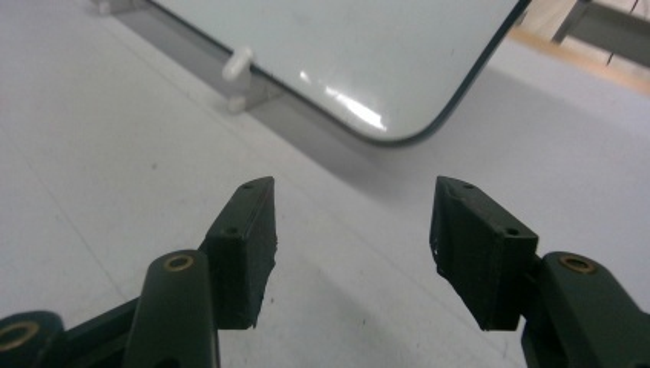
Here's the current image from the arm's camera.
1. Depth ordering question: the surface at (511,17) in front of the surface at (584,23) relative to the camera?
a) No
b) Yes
b
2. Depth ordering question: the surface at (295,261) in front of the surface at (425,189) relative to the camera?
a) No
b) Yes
b
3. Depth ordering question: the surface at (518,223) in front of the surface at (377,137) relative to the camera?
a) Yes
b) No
a
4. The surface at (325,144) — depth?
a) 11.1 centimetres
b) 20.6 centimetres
b
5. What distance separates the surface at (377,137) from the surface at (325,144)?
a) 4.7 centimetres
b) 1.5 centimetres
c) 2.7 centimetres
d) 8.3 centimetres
a
